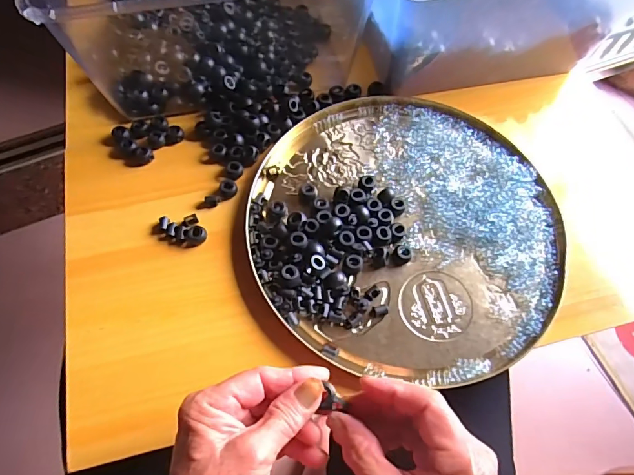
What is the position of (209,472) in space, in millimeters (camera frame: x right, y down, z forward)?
(-58, 128, 230)

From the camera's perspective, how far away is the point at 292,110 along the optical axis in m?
0.445

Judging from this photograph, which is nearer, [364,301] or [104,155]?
[364,301]

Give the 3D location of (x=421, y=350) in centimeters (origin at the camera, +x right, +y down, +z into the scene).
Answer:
(8.9, 9.7, 36.3)

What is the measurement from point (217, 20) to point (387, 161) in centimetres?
24.5

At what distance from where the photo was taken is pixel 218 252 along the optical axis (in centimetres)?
39.2

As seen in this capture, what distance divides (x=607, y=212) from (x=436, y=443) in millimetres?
1336

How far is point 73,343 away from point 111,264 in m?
0.072

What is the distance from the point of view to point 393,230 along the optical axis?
0.395m

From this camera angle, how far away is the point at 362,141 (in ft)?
1.484

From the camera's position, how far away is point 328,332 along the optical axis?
36.6 cm

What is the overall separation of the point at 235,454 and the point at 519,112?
543 mm

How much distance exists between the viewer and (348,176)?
16.96 inches

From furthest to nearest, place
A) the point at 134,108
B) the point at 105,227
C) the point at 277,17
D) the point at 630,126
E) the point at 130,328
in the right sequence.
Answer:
the point at 630,126
the point at 277,17
the point at 134,108
the point at 105,227
the point at 130,328

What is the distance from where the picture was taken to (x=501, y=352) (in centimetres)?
36.4

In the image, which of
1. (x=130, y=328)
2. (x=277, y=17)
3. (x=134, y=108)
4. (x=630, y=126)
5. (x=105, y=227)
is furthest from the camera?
(x=630, y=126)

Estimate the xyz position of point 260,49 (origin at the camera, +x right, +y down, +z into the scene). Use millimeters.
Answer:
(-63, -211, 476)

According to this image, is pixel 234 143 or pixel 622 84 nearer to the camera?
pixel 234 143

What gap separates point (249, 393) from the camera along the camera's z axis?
0.268 metres

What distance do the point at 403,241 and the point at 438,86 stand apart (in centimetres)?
19.5

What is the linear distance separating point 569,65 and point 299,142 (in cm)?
33.8

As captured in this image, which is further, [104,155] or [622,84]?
[622,84]

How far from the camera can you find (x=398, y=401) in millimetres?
256
